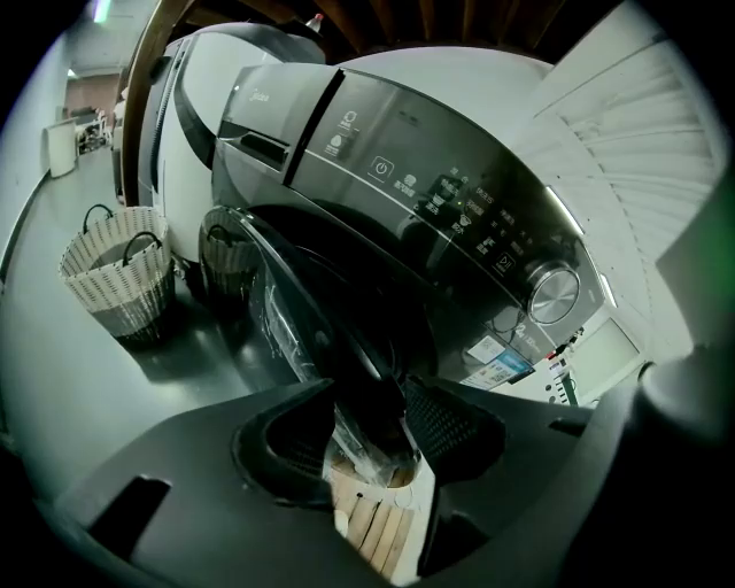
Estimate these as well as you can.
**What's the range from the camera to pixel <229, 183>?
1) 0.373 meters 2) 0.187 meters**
2) 0.187 meters

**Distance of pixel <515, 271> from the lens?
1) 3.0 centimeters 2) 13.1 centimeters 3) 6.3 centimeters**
2) 13.1 centimeters

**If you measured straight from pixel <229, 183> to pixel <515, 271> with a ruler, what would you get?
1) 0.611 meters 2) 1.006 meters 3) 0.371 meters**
3) 0.371 meters

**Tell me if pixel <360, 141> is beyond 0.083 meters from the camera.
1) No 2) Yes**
2) Yes

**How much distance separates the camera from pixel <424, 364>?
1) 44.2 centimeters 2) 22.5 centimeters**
2) 22.5 centimeters

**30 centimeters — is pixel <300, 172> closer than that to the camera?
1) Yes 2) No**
1) Yes

